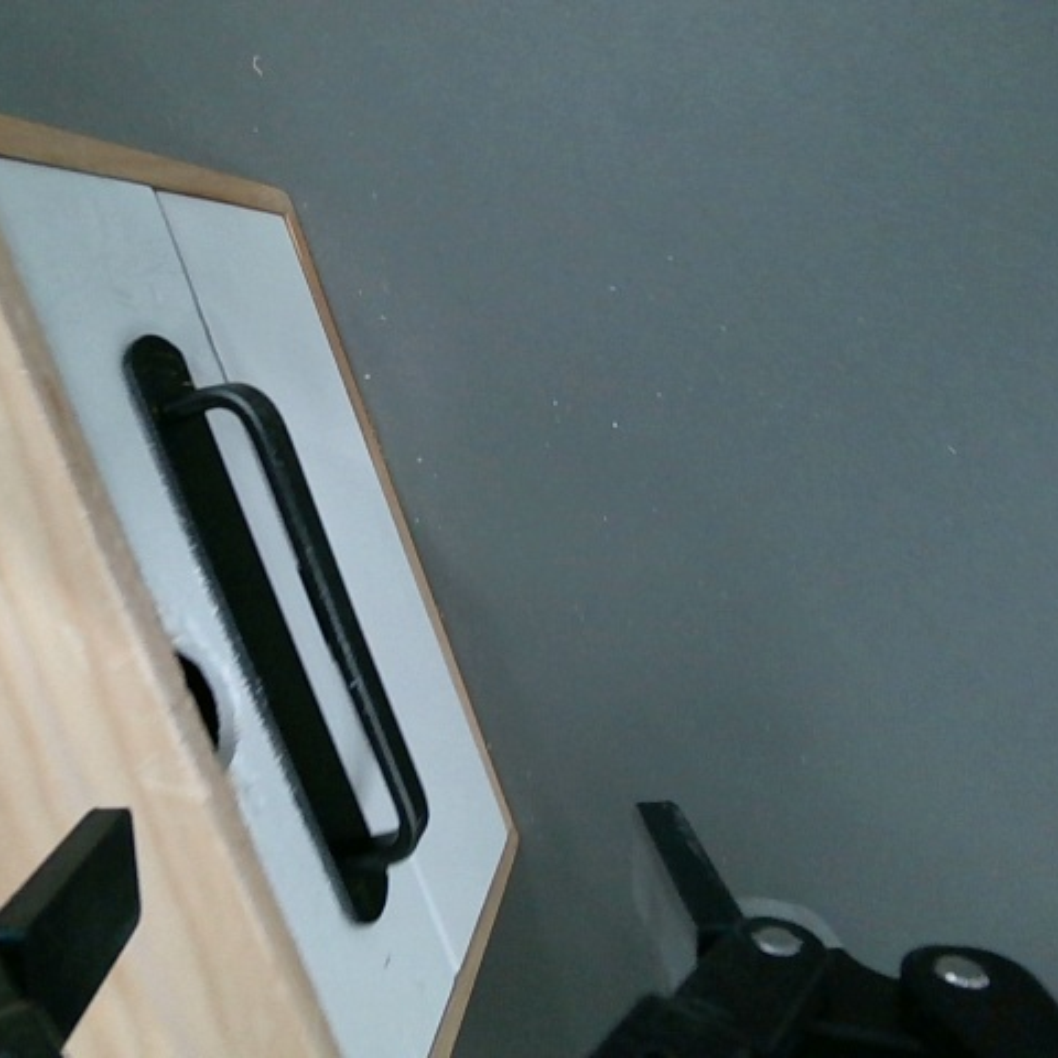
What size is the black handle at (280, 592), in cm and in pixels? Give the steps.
Physical size ≈ 16.7 cm
Edges: (203, 389), (386, 869)
Size in the image = √((386 - 203)² + (869 - 389)²) = 514 px
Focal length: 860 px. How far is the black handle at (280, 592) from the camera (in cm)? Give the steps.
Depth = focal length · physical size / size in the image = 860 · 16.7 / 514 = 27.9 cm
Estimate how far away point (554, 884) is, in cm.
45.8
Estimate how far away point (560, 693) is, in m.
0.43
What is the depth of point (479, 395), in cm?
40.0
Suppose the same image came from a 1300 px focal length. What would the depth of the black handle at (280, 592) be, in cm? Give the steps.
Depth = focal length · physical size / size in the image = 1300 · 16.7 / 514 = 42.2 cm
